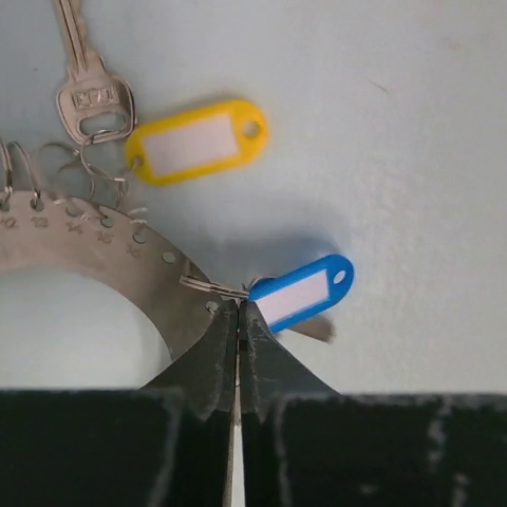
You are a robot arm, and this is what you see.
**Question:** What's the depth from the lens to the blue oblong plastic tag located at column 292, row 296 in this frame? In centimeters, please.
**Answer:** It's roughly 16.5 cm from the lens.

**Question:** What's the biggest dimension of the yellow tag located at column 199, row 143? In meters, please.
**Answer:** 0.050 m, roughly.

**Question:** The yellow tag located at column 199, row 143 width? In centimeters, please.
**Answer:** Maybe 2.2 cm.

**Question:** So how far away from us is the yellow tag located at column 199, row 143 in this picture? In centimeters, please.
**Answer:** Roughly 15.7 cm.

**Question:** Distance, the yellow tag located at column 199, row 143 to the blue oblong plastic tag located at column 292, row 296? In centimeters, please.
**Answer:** roughly 6.3 cm

